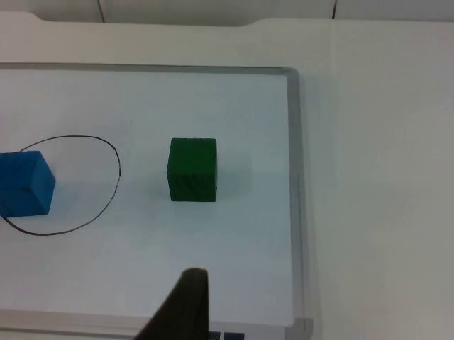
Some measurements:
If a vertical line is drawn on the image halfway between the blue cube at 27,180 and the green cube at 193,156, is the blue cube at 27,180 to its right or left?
Left
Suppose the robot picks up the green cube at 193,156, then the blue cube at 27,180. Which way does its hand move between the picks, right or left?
Left
